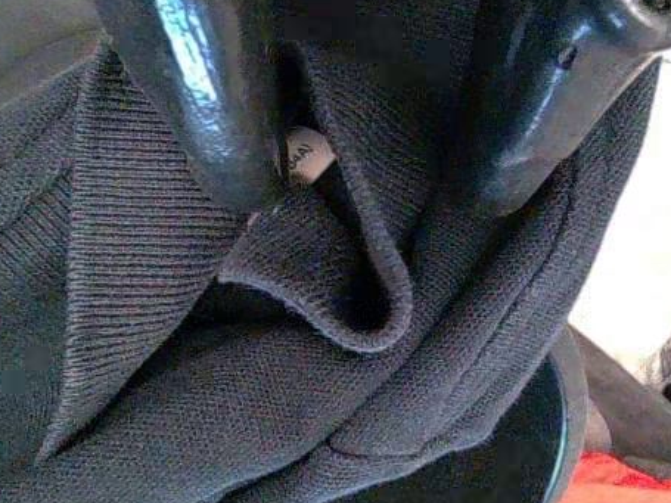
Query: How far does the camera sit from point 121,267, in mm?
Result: Roughly 83 mm from the viewpoint.
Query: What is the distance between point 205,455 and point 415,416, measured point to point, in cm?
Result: Looks like 3.4 cm.
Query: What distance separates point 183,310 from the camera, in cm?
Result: Depth: 8.8 cm.
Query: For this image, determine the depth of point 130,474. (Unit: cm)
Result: Point 130,474 sits about 9.1 cm away.
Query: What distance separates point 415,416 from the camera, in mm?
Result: Estimated at 99 mm.
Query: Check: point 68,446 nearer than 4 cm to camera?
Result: no
